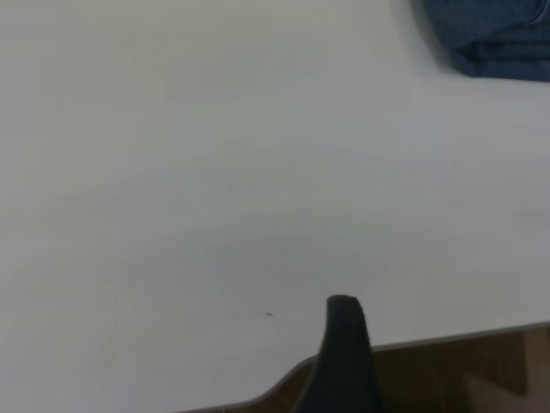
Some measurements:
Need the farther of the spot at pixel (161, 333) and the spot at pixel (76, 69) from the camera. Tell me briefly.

Farther: the spot at pixel (76, 69)

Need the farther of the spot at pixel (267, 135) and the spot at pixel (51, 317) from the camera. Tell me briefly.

Farther: the spot at pixel (267, 135)

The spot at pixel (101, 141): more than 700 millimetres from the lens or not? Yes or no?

No.

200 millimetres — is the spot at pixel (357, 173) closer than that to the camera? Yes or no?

No.

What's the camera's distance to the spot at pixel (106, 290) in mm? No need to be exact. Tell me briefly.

Somewhere near 401 millimetres.

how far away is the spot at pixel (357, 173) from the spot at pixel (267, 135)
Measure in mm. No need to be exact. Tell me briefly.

roughly 84 millimetres

